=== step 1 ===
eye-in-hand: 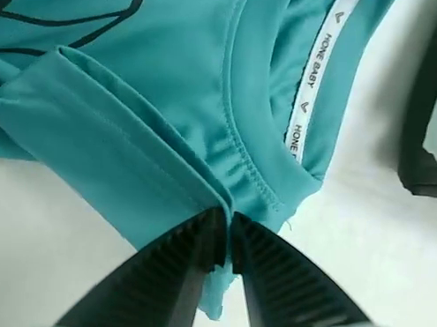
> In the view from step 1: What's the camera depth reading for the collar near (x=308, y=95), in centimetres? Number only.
19.7
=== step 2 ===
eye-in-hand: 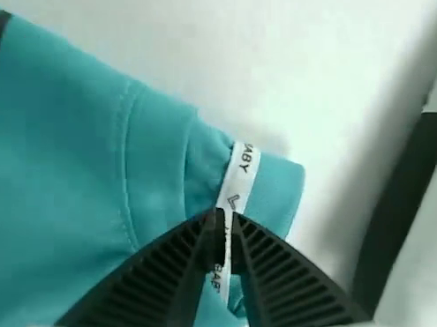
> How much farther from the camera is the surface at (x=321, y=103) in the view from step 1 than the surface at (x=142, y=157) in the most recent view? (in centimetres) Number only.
5.9
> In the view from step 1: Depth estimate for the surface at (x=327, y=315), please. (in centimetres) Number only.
8.5
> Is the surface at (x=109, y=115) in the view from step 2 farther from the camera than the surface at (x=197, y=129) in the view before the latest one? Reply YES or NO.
NO
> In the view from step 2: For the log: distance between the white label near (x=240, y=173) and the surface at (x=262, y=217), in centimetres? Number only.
1.8
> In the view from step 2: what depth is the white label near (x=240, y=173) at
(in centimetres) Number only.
13.6
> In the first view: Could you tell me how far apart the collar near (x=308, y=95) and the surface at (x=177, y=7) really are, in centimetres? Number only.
7.4
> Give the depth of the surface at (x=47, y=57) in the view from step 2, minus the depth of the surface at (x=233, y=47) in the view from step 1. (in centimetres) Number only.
-5.2
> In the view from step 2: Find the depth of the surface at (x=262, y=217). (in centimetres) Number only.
14.1
